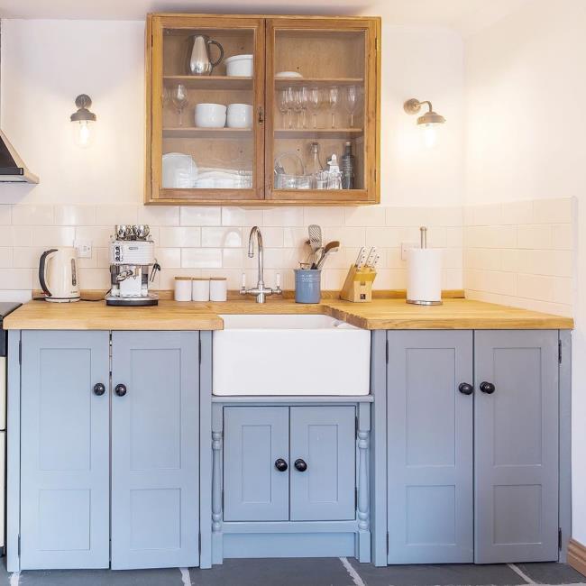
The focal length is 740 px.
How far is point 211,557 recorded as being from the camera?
2557 mm

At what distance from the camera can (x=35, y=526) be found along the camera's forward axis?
2.49 m

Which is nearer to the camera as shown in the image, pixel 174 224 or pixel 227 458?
pixel 227 458

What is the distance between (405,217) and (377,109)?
22.6 inches

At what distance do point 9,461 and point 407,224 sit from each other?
1.97 meters

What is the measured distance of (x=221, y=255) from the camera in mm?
3367

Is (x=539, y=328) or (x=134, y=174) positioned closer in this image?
(x=539, y=328)

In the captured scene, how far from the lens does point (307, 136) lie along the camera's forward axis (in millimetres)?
3115

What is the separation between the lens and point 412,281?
124 inches

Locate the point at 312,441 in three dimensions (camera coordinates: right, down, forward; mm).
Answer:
(68, 519, 2582)

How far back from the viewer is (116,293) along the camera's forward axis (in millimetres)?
3045

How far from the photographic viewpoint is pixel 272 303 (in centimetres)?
317

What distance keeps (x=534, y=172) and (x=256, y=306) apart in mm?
1224

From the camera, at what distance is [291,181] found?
3098 mm

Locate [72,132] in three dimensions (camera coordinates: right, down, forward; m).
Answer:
(-0.98, -0.71, 3.29)

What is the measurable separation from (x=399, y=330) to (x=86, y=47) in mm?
1925

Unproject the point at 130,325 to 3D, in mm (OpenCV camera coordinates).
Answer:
(-543, 107, 2463)

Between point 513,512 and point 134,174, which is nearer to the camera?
point 513,512

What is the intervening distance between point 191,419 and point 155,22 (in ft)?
5.30

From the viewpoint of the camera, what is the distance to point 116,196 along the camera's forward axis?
3309 mm

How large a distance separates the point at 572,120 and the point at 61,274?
2.10m
